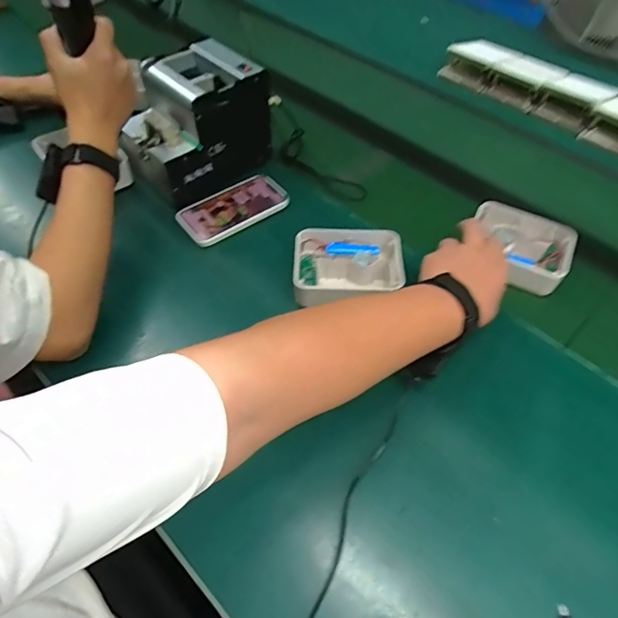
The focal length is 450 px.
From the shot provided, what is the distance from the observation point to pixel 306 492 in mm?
430

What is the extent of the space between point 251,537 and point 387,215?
48.3 centimetres

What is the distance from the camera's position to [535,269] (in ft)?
1.854

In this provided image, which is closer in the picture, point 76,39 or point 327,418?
point 327,418

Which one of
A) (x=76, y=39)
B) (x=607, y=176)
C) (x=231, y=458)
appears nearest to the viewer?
(x=231, y=458)

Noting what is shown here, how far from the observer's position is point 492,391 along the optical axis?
0.469 m

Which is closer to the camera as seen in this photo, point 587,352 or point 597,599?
point 597,599

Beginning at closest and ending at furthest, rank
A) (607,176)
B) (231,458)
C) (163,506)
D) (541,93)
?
(163,506)
(231,458)
(607,176)
(541,93)

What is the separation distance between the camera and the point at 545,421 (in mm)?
461

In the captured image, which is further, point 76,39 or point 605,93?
point 605,93

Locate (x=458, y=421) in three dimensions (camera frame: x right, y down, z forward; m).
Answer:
(0.150, 0.113, 0.450)

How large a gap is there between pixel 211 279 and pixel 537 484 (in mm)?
461

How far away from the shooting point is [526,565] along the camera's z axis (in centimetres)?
40.0

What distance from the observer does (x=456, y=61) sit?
898mm

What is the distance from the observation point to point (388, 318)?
37.4 cm

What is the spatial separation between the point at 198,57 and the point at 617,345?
68.4 cm

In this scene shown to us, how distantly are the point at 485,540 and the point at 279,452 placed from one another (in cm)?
20.9

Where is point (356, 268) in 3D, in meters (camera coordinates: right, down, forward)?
(0.058, -0.049, 0.550)

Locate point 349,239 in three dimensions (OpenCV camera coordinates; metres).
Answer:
(0.053, -0.089, 0.576)

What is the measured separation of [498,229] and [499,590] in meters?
0.420

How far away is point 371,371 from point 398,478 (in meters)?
0.131

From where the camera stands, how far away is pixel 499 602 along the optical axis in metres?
0.387

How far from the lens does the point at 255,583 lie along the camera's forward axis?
38.9 centimetres
